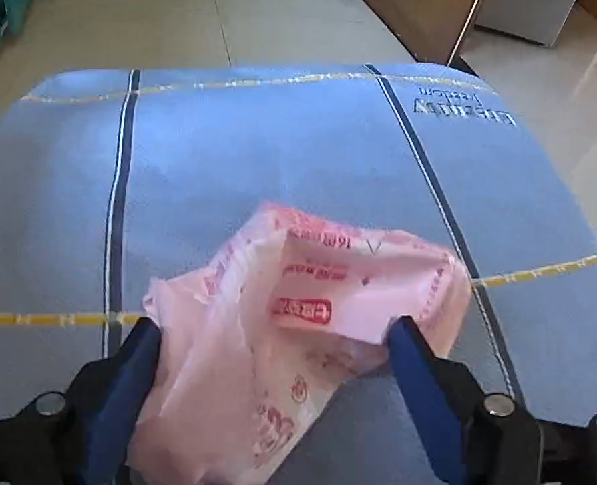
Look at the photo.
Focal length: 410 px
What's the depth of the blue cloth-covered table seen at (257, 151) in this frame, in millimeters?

Roughly 197 millimeters.

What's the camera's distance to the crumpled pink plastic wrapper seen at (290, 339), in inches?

4.7 inches or so.

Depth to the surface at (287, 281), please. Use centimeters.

The surface at (287, 281) sits about 12.0 centimeters away.

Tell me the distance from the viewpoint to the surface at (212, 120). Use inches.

That's 8.1 inches.

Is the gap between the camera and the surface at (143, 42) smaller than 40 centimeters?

no

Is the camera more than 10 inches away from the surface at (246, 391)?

no

